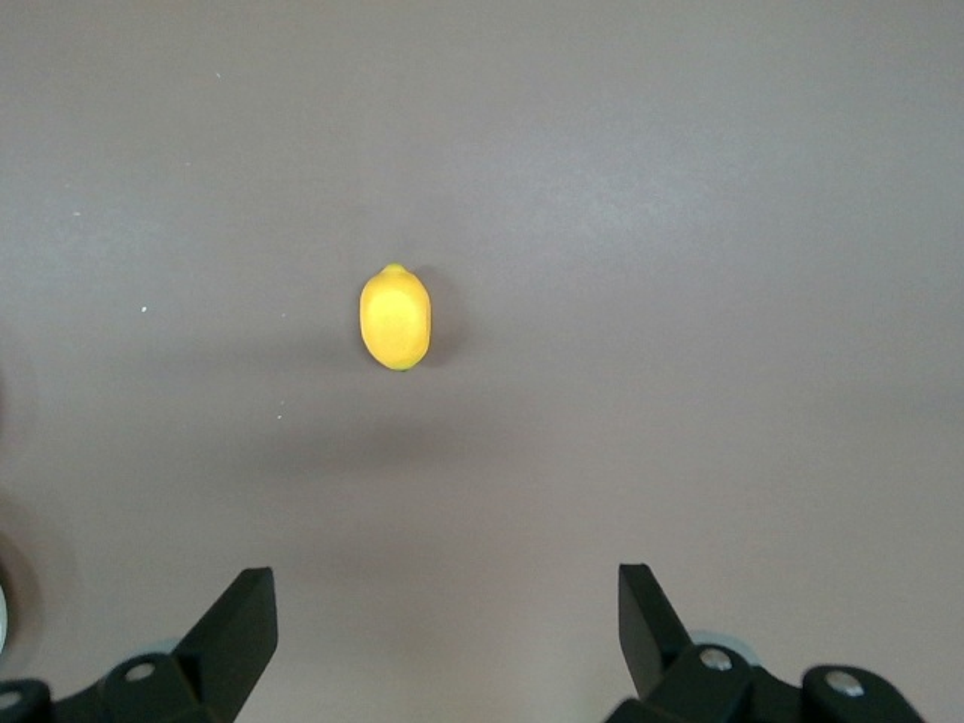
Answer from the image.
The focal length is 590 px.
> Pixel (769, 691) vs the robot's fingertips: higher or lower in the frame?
Lower.
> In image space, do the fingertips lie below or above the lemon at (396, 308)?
Below.
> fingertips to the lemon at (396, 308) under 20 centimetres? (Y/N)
N.
